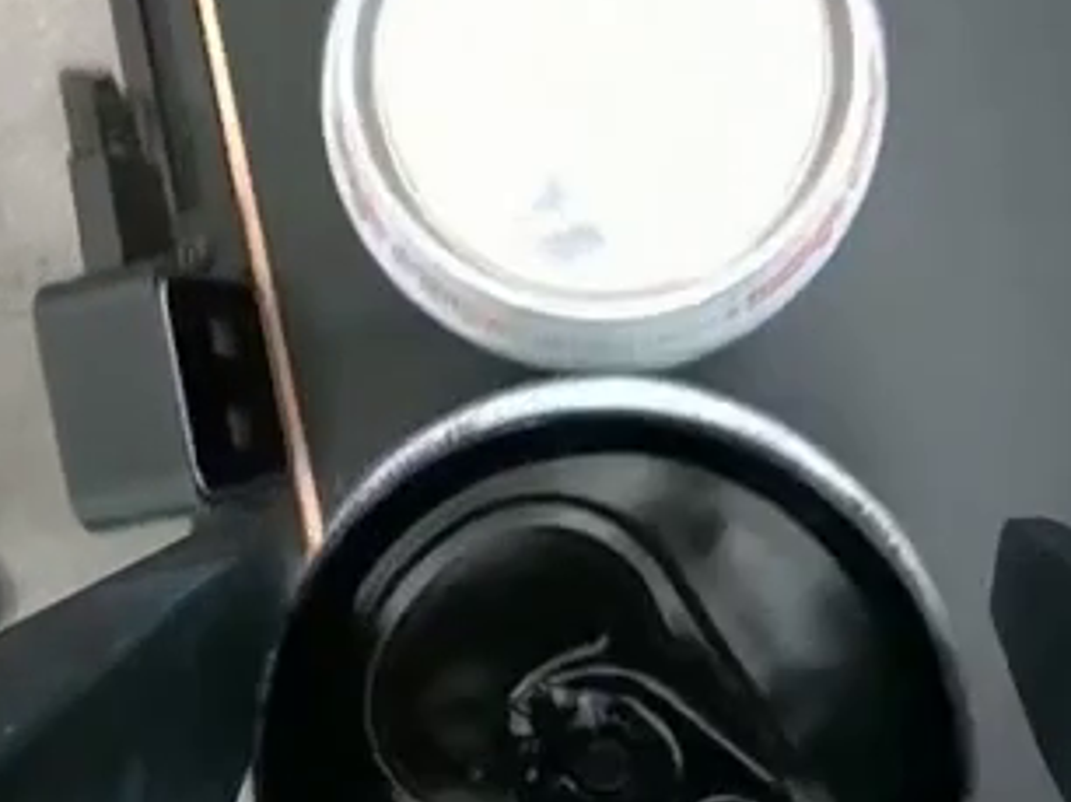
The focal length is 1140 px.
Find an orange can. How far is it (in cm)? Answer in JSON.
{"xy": [603, 85], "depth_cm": 12.6}
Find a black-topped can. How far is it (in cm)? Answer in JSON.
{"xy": [603, 716], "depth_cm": 8.3}
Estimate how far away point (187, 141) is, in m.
0.252
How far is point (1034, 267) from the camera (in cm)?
23.8
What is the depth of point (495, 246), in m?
0.127
